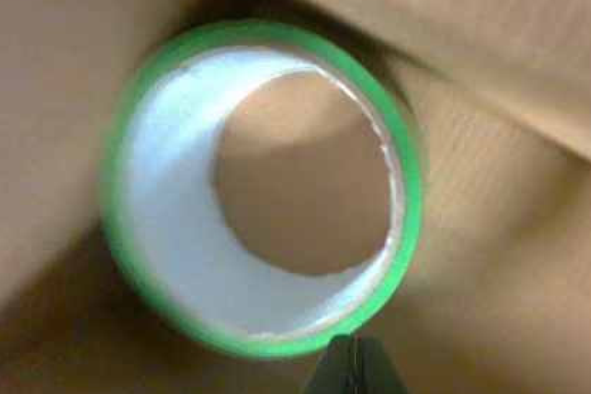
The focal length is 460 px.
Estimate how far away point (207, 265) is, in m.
0.153
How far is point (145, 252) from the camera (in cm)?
13.1
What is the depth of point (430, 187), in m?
0.161
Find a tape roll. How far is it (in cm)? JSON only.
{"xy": [258, 310], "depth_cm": 14.4}
